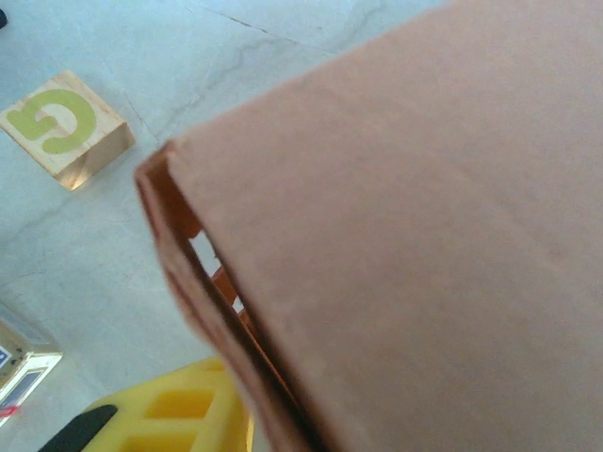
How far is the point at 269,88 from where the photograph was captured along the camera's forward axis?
0.152m

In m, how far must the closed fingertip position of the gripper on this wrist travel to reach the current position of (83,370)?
0.069

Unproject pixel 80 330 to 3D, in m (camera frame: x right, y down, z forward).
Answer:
(-0.068, 0.033, 0.115)

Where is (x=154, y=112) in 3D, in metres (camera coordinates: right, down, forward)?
(-0.055, -0.044, 0.142)

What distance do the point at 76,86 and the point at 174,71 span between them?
0.038 meters

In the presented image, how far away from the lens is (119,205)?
129 mm

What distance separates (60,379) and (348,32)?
0.173m

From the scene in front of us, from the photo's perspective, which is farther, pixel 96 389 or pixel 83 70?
pixel 83 70

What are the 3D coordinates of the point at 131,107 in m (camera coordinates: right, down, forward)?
(-0.063, -0.046, 0.142)

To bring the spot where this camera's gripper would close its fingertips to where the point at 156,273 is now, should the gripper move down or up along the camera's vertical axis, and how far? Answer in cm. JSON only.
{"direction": "up", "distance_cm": 2.0}

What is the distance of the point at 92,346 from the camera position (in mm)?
115

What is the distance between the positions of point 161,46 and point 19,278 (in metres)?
0.103

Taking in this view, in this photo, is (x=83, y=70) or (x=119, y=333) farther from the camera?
(x=83, y=70)

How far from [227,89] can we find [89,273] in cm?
8.6

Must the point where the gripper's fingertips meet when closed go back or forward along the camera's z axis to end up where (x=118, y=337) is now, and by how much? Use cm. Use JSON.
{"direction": "forward", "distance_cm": 2.3}

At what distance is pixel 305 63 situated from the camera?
0.157 m

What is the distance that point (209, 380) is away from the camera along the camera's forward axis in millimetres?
73

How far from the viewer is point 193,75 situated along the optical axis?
5.88 inches

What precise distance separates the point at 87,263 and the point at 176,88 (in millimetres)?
75

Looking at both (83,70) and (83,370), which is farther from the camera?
(83,70)

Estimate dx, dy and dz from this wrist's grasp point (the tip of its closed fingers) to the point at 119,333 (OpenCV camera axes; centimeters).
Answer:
(-5.7, -0.1, 2.4)

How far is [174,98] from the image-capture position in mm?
145

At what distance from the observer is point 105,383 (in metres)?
0.112

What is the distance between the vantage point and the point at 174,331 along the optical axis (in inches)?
4.68

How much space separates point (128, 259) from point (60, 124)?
5.0cm
